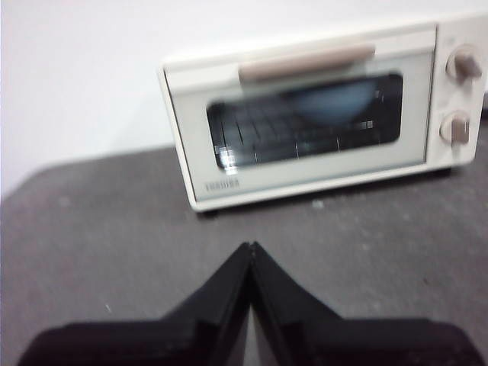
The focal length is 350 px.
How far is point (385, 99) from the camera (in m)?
0.394
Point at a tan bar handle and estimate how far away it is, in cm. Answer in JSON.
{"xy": [275, 68], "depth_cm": 33.8}
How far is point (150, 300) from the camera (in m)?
0.333
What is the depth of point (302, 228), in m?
0.408
